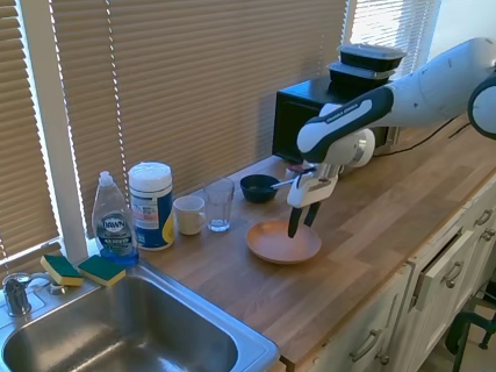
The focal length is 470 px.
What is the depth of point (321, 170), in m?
1.139
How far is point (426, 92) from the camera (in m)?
0.808
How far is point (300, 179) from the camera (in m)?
1.115
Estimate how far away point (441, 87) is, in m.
0.784
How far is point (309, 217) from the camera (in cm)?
126.9
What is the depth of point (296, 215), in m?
1.182
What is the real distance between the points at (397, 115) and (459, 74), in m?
0.124
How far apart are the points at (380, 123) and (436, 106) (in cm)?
10.3
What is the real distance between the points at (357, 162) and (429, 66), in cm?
27.8
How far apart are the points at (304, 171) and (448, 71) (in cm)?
39.9
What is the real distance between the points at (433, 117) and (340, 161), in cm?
23.1
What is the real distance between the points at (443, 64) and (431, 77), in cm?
2.6
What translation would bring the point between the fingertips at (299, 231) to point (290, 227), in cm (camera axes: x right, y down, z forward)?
-3.2, -1.3, -4.5
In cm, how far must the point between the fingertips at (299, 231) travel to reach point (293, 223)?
6.5
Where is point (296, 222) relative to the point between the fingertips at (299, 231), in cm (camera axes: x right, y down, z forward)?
-2.1, -2.5, -6.3
